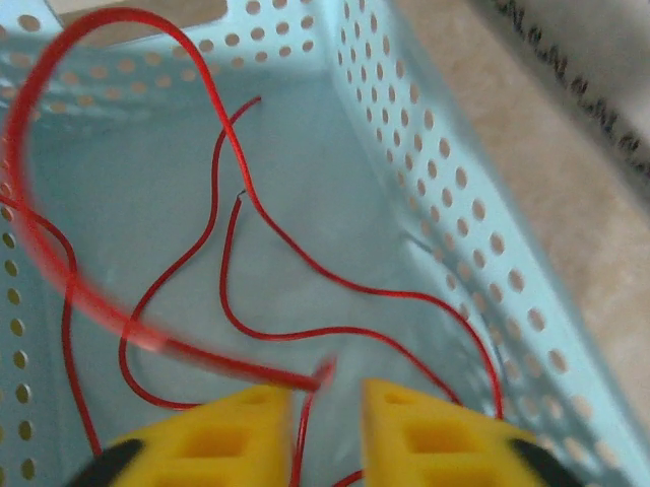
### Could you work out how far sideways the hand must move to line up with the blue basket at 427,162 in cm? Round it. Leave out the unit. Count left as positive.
-5

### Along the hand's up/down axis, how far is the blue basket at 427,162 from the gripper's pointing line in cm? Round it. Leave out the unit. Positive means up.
+3

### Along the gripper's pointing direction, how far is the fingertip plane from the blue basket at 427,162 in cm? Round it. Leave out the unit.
11

